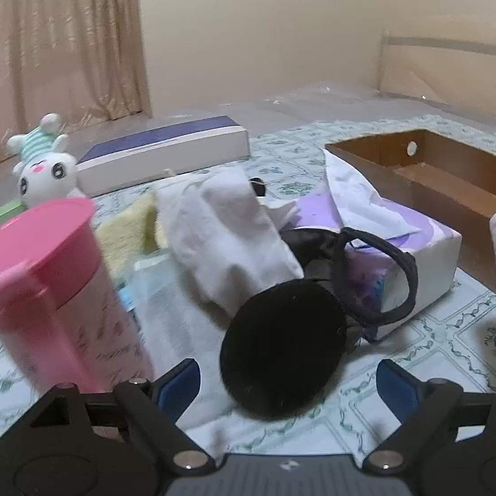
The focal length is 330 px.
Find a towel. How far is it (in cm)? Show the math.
Location: (221, 237)
Endpoints: (178, 261), (264, 209)
Size in the image = √((264 - 178)² + (261 - 209)²) = 100 px
Actual size ≈ 6.8 cm
Depth = focal length × actual size / size in the image = 330 × 6.8 / 100 = 22.4 cm
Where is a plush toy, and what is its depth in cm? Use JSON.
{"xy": [45, 170], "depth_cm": 42.0}
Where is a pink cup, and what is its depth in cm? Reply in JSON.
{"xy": [38, 279], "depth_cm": 11.0}
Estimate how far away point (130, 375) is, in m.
0.179
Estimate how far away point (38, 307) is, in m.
0.111
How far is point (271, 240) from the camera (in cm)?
21.7
